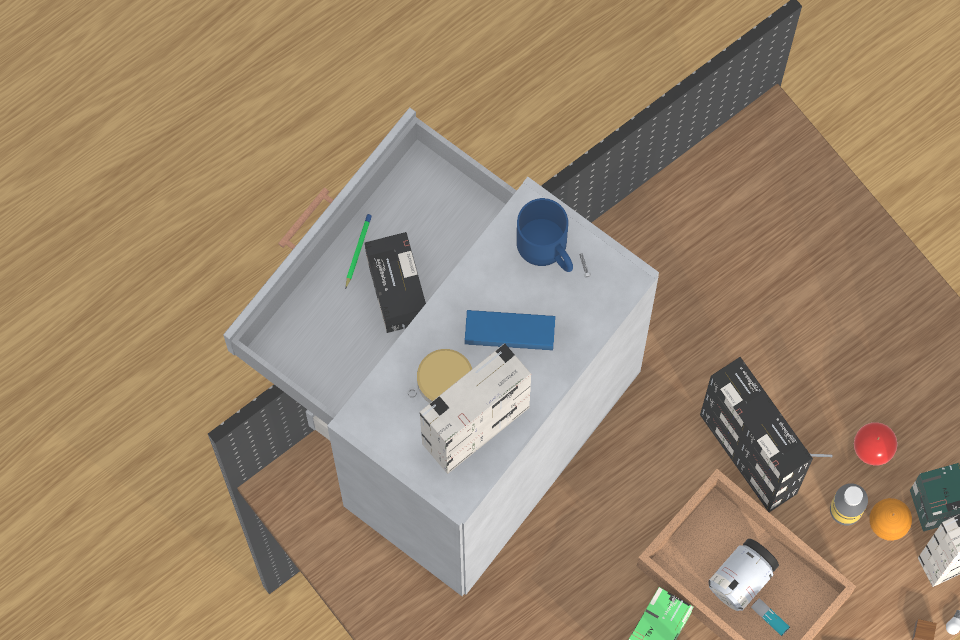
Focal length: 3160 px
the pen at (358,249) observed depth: 4.9 meters
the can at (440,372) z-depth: 4.7 meters
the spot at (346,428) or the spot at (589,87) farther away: The spot at (589,87)
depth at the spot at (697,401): 5.4 meters
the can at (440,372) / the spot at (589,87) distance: 1.9 meters
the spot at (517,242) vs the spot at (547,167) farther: The spot at (547,167)
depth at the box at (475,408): 4.5 meters
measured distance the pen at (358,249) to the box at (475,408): 0.5 meters
